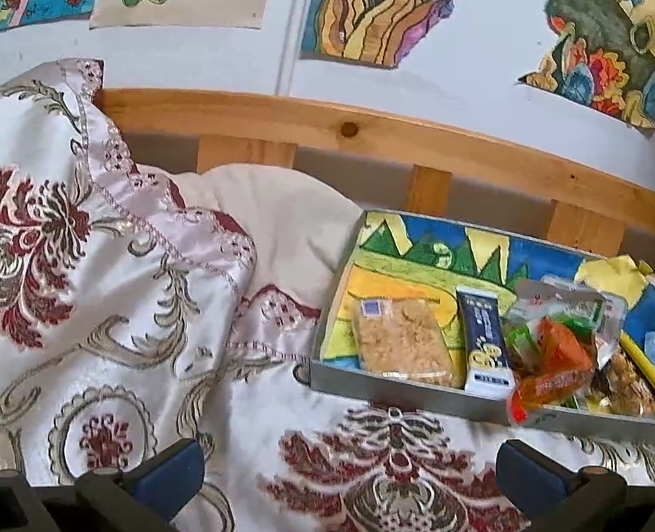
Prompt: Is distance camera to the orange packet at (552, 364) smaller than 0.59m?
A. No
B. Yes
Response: B

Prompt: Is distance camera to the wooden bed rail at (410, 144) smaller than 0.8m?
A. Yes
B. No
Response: A

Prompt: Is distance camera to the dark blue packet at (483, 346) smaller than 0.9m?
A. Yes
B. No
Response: A

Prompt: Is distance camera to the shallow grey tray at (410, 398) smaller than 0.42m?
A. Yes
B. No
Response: A

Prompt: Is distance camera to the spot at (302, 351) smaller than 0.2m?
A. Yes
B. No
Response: B

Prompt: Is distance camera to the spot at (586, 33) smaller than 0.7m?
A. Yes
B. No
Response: A

